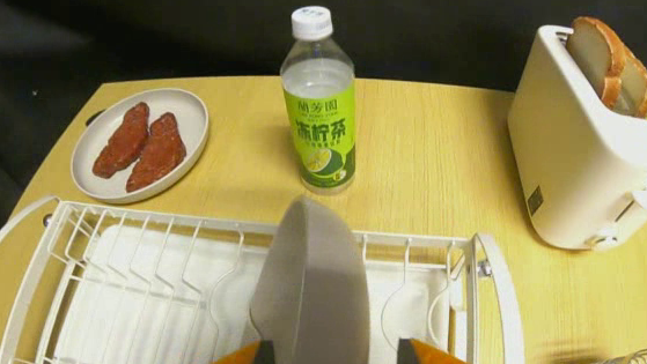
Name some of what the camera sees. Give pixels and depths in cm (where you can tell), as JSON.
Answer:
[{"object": "grey plate", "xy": [313, 287]}, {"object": "green-labelled bottle", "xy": [318, 112], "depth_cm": 30.1}, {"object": "round wooden table", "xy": [445, 157], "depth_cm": 41.7}, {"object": "white wire dish rack", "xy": [110, 297]}]

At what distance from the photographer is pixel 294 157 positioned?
0.431 m

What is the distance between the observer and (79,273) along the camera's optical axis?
1.141 feet

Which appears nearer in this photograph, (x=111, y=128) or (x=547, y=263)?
(x=547, y=263)

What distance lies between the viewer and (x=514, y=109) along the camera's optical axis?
0.407 meters

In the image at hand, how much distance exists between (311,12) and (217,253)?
10.20 inches

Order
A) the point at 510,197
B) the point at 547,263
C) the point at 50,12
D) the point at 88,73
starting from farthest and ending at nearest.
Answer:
the point at 88,73, the point at 50,12, the point at 510,197, the point at 547,263

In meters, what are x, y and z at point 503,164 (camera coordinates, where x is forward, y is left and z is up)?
(0.403, -0.206, 0.025)

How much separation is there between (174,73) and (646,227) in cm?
76.0

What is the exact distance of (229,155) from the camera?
1.470 feet

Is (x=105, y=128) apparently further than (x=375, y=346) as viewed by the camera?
Yes

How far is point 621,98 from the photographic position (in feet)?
0.838

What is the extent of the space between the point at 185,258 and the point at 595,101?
393 mm

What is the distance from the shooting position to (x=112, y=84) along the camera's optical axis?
60.5cm

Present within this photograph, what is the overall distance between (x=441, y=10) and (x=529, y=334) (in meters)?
0.477

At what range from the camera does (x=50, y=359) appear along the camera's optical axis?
281mm

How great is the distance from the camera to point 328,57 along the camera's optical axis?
0.280m

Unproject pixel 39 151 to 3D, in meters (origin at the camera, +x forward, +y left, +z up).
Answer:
(0.739, 0.703, 0.096)
